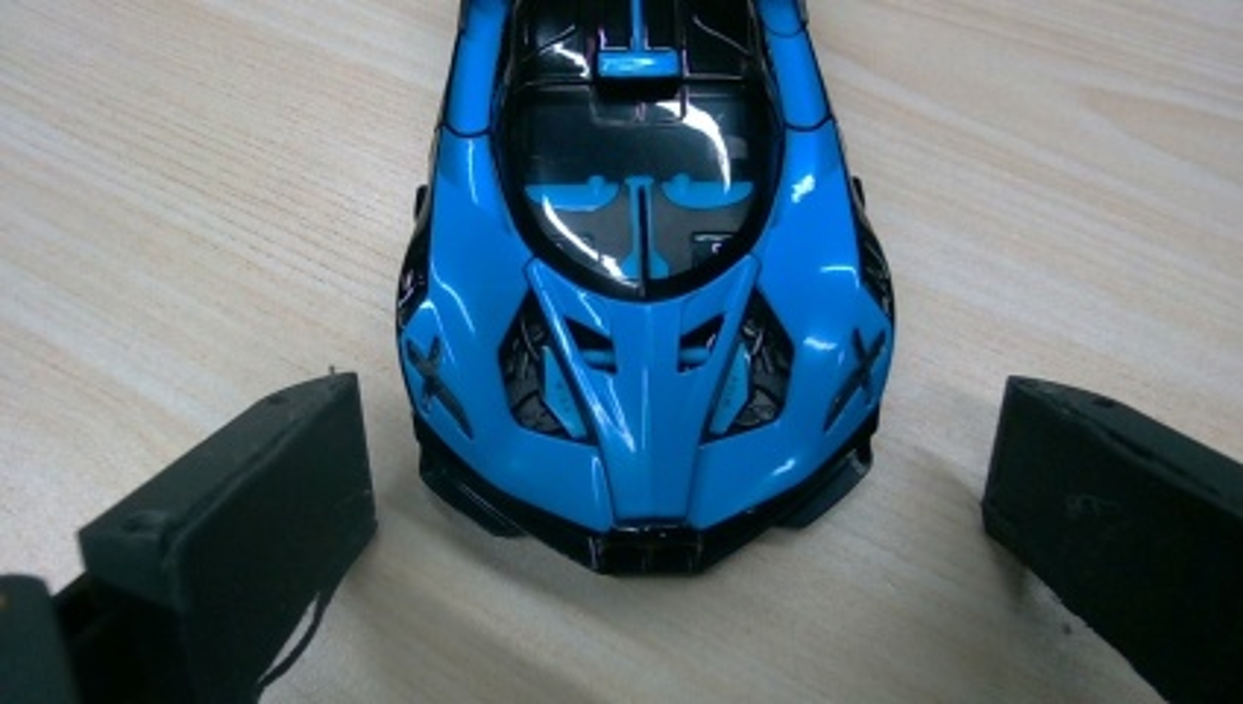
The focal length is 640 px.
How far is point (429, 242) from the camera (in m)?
0.087
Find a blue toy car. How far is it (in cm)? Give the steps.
Position in the image: (646, 291)
Endpoints: (400, 286), (889, 286)
Size in pixels = 889 - 400 = 489 px
Actual size ≈ 6.5 cm
Distance = focal length · actual size / size in pixels = 640 · 6.5 / 489 = 8.5 cm
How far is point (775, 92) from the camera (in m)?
0.091
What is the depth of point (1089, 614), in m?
0.069
